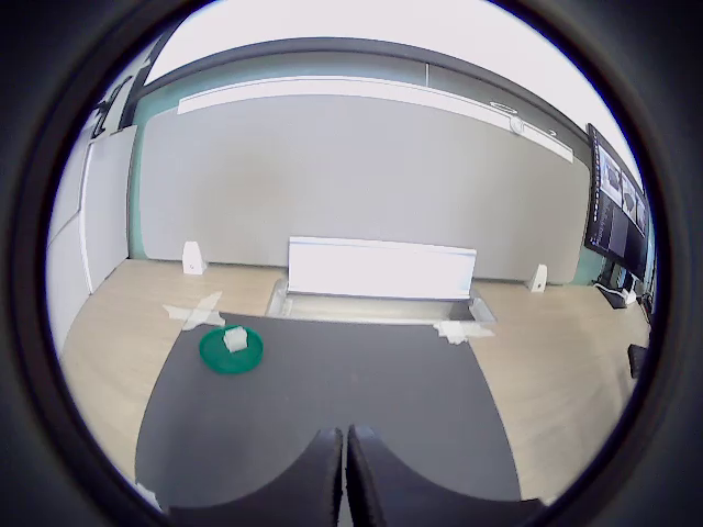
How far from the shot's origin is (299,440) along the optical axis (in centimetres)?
23.9

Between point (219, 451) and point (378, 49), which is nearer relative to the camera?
point (219, 451)

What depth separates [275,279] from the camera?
51.4 centimetres

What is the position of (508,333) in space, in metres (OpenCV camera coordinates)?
(0.237, 0.095, 0.416)

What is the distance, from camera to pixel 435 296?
1.729 feet

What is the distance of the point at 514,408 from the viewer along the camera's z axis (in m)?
0.274

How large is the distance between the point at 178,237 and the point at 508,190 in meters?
0.604

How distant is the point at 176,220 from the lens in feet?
1.535

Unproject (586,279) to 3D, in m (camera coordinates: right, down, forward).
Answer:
(0.673, 0.021, 0.616)

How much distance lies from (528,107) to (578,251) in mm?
358

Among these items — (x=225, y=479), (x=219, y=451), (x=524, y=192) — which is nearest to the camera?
(x=225, y=479)

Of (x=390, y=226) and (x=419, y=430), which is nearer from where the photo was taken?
(x=419, y=430)

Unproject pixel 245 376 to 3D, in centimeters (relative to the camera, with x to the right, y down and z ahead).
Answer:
(-12.0, 11.5, 30.6)

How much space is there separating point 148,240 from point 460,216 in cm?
59.9

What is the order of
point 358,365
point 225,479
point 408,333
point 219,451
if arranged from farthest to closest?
point 408,333, point 358,365, point 219,451, point 225,479

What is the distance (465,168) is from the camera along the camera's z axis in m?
0.448

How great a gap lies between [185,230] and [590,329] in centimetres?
82.8

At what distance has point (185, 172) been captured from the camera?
0.429 m

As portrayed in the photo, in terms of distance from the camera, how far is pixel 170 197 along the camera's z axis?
0.447 metres

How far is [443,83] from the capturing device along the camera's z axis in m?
0.394

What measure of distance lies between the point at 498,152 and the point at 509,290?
0.274 meters

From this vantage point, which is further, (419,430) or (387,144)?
(387,144)

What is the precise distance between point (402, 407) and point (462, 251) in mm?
308
